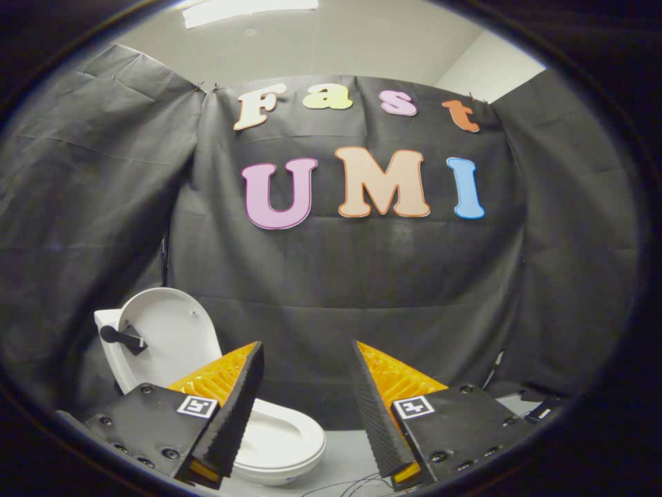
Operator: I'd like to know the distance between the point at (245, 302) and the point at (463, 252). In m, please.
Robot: The distance from the point at (245, 302) to the point at (463, 252) is 0.837 meters.
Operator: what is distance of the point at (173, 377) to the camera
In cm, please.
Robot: The distance between the lens and the point at (173, 377) is 40.4 centimeters.
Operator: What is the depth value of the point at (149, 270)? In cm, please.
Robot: The z-distance from the camera to the point at (149, 270) is 65.5 centimeters.
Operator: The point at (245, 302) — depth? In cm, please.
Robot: From where the picture was taken, the point at (245, 302) is about 75.1 centimeters away.
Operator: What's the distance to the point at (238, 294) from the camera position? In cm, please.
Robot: The range from the camera to the point at (238, 294) is 75.5 centimeters.
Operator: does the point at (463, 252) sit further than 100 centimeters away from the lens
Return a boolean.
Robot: false
